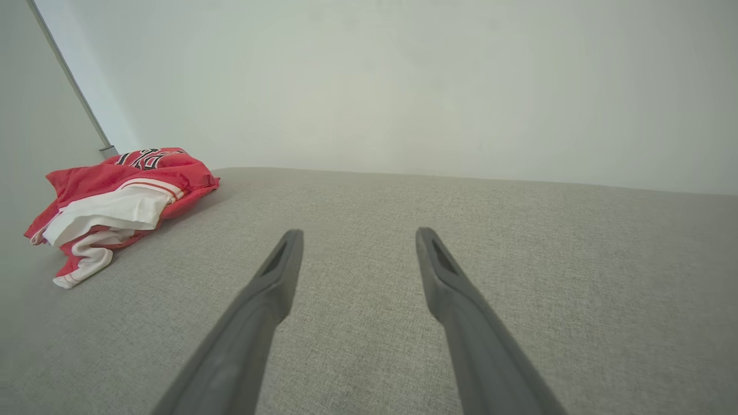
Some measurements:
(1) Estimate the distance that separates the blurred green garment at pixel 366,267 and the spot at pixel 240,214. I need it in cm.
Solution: Can't see any blurred green garment
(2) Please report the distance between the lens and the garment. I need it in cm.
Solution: 34.2
